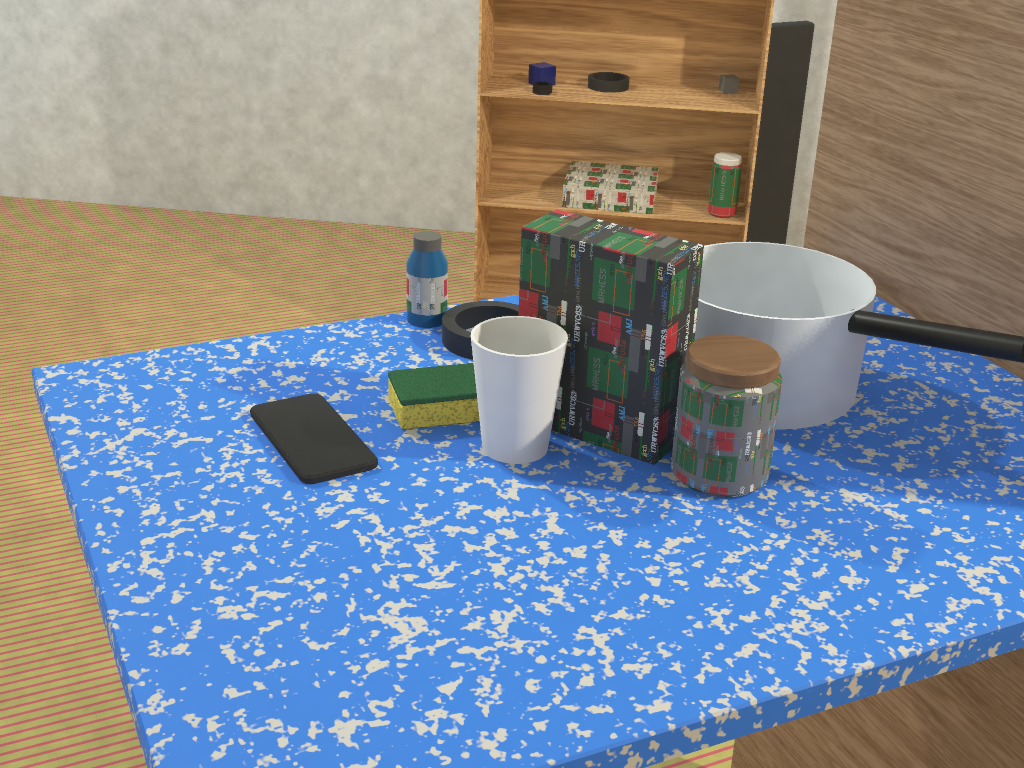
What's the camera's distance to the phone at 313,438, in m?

1.19

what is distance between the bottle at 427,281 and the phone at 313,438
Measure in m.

0.28

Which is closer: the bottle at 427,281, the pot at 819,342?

pot

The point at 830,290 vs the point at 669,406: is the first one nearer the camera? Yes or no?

no

